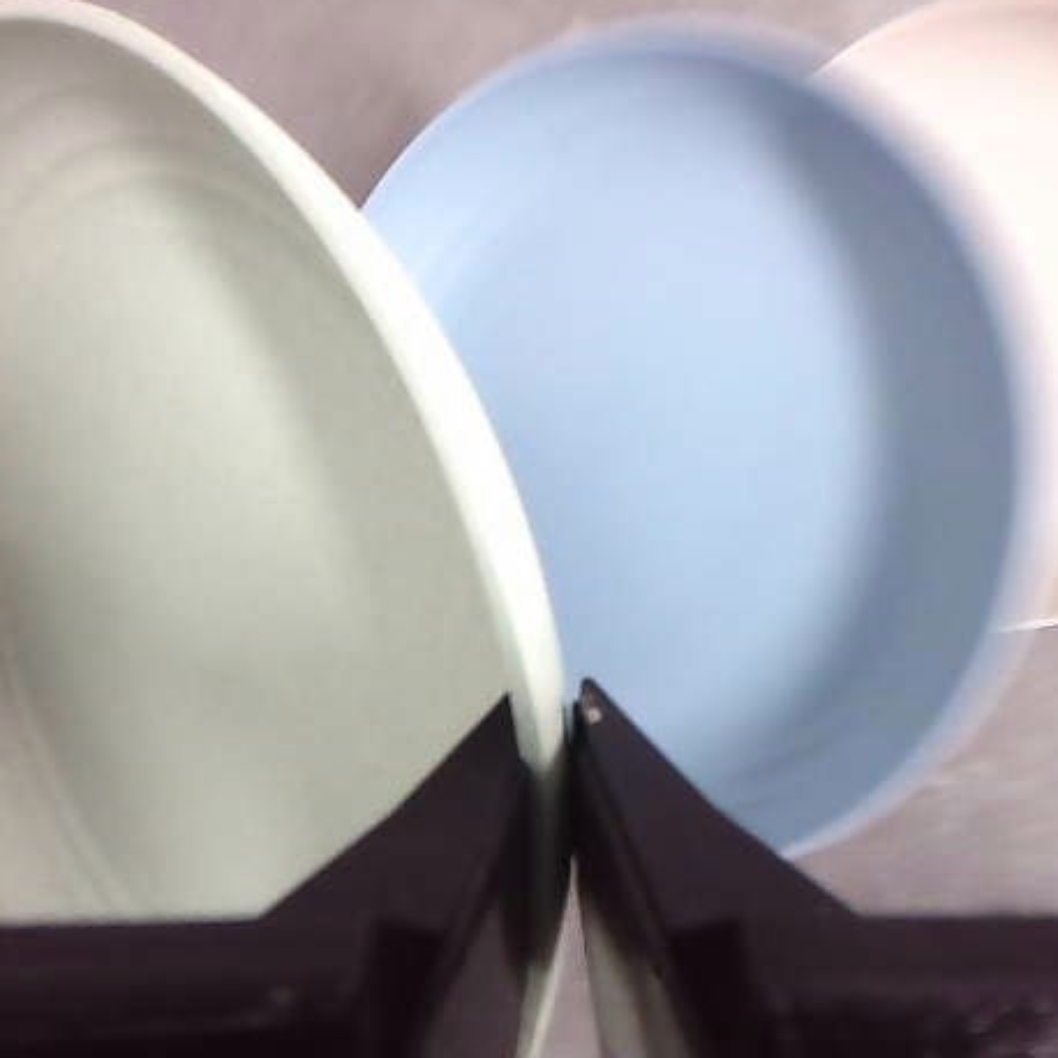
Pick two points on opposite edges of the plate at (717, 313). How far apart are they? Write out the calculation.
Physical size ≈ 18.2 cm
Opposite edges: (586, 38), (907, 785)
Size in the image = √((907 - 586)² + (785 - 38)²) = 813 px
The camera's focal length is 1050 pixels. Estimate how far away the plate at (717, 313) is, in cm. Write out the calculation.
Depth = focal length × physical size / size in the image = 1050 × 18.2 / 813 = 23.5 cm
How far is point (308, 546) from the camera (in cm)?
15.8
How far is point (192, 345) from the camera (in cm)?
16.0
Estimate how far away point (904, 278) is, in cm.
22.6
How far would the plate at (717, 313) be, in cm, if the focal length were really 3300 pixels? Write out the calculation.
Depth = focal length × physical size / size in the image = 3300 × 18.2 / 813 = 73.9 cm
